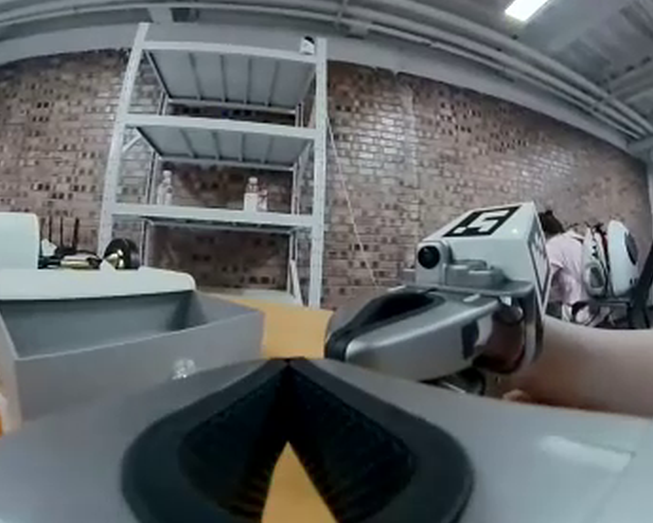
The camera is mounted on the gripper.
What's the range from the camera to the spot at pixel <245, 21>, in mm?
1775

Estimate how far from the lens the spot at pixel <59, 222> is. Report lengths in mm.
1464

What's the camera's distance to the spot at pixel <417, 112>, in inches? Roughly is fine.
86

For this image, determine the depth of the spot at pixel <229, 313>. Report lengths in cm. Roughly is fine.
33

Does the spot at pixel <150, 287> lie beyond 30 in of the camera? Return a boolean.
false

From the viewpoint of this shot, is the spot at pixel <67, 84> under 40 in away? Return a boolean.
false

